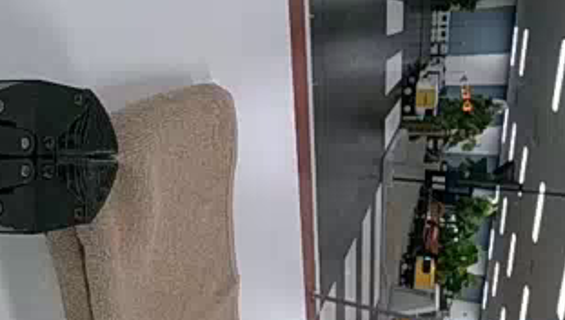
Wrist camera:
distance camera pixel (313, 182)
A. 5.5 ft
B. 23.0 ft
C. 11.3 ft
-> C. 11.3 ft
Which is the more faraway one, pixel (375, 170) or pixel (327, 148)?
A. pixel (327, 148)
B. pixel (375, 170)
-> B. pixel (375, 170)
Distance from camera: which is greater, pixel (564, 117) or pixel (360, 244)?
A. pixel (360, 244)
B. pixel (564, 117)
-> B. pixel (564, 117)
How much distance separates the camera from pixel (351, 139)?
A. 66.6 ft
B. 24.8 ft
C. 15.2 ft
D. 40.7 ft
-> C. 15.2 ft
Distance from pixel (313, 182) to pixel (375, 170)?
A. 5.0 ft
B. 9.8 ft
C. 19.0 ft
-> B. 9.8 ft
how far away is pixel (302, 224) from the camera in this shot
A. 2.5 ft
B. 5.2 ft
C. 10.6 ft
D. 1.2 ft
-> C. 10.6 ft
